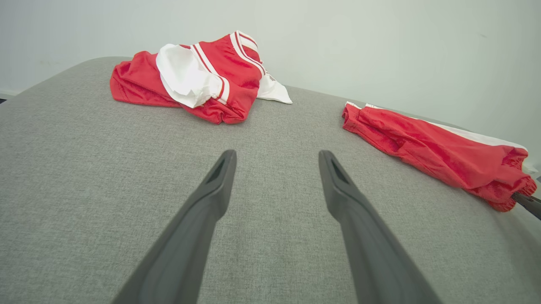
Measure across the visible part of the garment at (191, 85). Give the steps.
Physical span ≈ 23.7 cm
Edge pixels: (117, 100), (266, 71)
Span in pixels = √((266 - 117)² + (100 - 71)²) = 152 px
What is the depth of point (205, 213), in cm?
7.0
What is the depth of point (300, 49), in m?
0.576
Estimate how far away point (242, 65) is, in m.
0.356
